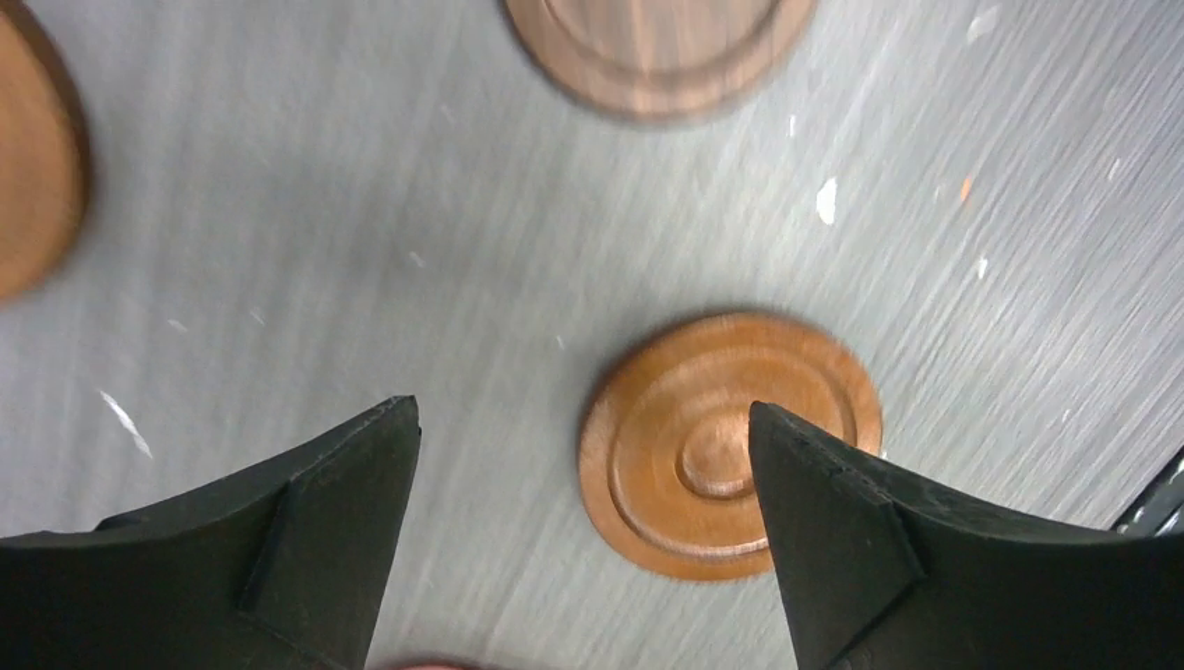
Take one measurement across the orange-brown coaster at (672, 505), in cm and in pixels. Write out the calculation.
Real size ~ 10.7 cm
Edge pixels: (617, 549), (820, 332)
Size in pixels = sqrt((820 - 617)**2 + (549 - 332)**2) = 297 px
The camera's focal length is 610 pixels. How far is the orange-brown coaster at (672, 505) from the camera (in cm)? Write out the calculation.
Depth = focal length * real size / size in pixels = 610 * 10.7 / 297 = 22.0 cm
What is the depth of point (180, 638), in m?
0.07
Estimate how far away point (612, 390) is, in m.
0.20
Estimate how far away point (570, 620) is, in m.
0.25
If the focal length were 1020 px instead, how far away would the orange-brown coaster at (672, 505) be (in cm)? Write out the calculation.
Depth = focal length * real size / size in pixels = 1020 * 10.7 / 297 = 36.7 cm
